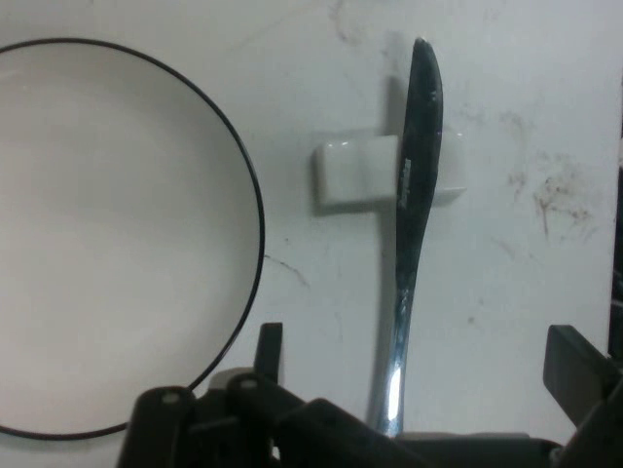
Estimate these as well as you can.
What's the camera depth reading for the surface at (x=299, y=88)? Roughly 302 mm.
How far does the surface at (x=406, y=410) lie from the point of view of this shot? Roughly 296 mm.
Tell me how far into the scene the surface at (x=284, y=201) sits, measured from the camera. Roughly 298 mm.
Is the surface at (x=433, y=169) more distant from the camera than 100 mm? Yes.
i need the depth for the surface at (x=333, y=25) Roughly 305 mm.
